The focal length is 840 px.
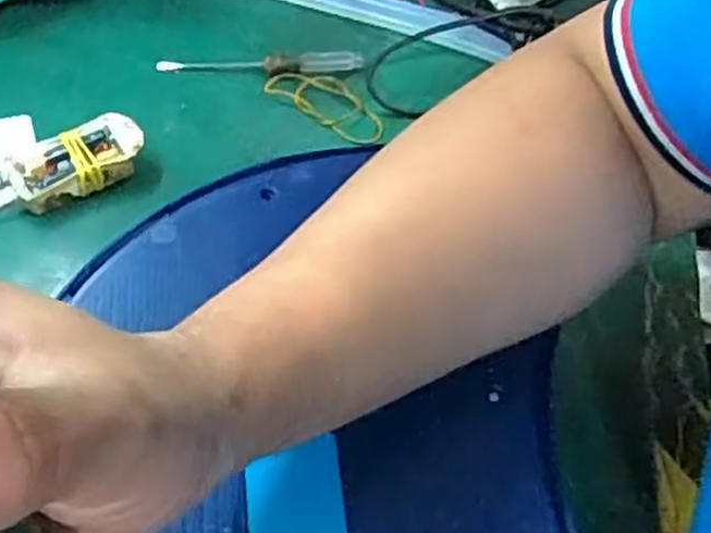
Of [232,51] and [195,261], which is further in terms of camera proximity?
[232,51]

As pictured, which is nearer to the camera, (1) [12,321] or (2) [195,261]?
(1) [12,321]

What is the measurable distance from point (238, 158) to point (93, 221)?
0.092m

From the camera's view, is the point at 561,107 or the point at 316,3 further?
the point at 316,3

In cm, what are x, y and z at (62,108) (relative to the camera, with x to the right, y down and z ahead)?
(-18.0, -9.8, 49.3)

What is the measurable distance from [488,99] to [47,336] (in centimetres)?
19.7

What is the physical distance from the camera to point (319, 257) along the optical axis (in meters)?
0.253

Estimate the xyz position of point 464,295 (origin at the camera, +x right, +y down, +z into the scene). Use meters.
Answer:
(0.033, 0.009, 0.280)

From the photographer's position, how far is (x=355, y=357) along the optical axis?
0.824 feet

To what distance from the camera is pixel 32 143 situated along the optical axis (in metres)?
0.456

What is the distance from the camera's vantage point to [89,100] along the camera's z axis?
0.499 metres

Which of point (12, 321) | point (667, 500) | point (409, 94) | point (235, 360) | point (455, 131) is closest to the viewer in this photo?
point (12, 321)

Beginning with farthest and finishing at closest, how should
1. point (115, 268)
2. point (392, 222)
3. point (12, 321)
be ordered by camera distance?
point (115, 268) → point (392, 222) → point (12, 321)

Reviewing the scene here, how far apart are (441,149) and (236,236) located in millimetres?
118

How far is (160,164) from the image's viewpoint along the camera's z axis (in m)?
0.471

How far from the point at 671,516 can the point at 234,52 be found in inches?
13.96

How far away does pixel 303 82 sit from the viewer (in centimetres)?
52.1

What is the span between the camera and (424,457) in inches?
12.40

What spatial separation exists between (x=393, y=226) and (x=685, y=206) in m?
0.121

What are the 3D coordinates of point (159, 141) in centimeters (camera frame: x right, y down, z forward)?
(-11.6, -7.3, 48.0)

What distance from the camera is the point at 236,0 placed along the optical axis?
568 millimetres

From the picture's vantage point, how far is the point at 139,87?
509 millimetres

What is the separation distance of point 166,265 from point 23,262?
0.389ft
